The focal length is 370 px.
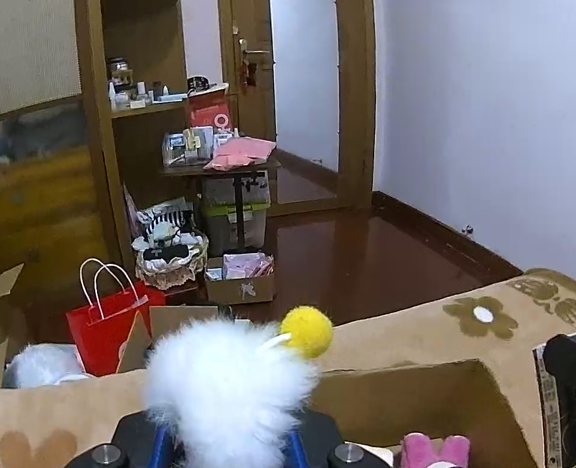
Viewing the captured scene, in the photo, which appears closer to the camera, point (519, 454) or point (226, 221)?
point (519, 454)

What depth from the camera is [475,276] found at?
1613 millimetres

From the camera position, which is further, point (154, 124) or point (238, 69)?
point (238, 69)

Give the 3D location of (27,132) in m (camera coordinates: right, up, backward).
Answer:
(-0.871, 0.393, -1.018)

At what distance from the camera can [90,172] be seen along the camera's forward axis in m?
1.127

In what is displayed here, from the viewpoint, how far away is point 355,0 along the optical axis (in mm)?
1845

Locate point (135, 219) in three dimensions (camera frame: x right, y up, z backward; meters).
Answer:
(-0.557, 0.065, -1.280)

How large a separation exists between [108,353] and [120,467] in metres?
0.804

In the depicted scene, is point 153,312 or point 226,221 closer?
point 153,312

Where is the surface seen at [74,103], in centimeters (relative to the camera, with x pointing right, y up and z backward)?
(-69.1, 47.0, -104.7)

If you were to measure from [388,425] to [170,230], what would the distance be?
3.514 ft

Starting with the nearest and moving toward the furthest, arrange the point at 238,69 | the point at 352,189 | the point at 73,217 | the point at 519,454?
1. the point at 519,454
2. the point at 73,217
3. the point at 238,69
4. the point at 352,189

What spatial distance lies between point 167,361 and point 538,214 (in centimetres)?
165.2

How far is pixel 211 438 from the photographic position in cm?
8.1

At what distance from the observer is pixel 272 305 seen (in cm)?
132.3

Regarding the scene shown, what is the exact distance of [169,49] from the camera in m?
1.262

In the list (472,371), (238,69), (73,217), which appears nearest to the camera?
(472,371)

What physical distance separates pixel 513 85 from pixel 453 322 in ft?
4.485

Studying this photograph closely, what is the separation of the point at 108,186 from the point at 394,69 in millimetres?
1711

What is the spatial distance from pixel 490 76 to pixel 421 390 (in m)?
1.645

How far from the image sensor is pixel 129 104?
107.8cm

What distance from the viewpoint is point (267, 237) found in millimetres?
1906

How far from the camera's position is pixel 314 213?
88.64 inches
